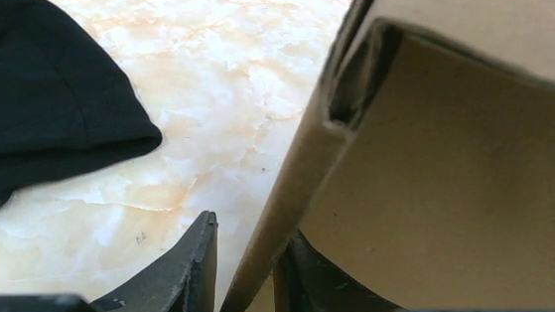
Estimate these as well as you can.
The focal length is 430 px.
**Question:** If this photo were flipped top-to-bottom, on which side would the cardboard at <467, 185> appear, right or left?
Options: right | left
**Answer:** right

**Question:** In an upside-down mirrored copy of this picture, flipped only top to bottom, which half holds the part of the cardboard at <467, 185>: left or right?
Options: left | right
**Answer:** right

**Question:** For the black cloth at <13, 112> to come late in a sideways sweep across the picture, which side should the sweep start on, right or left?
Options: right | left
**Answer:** right

